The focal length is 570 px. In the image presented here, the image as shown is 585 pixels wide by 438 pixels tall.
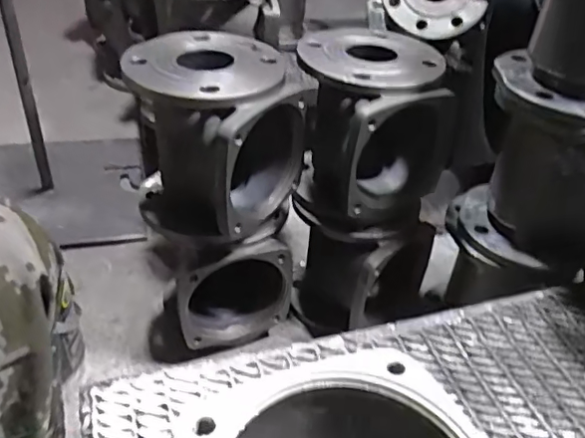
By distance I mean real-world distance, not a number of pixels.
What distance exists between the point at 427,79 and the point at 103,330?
581 mm

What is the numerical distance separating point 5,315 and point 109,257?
2.145 feet

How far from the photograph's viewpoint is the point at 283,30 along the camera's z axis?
1000mm

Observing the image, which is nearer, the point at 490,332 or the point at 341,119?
the point at 490,332

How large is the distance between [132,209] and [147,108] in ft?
0.920

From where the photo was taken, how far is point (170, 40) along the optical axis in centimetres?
64.8

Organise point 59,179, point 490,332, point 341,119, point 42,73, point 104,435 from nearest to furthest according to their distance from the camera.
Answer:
point 104,435, point 490,332, point 341,119, point 59,179, point 42,73

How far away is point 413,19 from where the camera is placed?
0.878 meters

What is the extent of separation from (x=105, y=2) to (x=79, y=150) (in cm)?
31.4

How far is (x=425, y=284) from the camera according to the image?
92.5 cm

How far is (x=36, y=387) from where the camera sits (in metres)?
0.340

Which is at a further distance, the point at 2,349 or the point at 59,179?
the point at 59,179

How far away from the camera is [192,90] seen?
585 millimetres

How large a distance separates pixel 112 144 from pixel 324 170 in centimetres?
61.9

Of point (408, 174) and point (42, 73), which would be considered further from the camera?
point (42, 73)

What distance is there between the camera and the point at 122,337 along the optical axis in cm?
84.0

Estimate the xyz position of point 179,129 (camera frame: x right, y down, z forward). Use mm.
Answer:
(-122, -97, 617)

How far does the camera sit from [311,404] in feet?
1.085

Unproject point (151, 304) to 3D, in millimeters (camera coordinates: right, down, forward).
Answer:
(-216, 131, 878)

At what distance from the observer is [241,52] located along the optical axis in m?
0.685

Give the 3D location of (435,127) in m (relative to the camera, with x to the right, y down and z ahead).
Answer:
(0.175, -0.112, 0.691)

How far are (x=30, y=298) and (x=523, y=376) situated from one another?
0.457 metres

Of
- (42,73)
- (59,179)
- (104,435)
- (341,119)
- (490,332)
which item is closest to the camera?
(104,435)
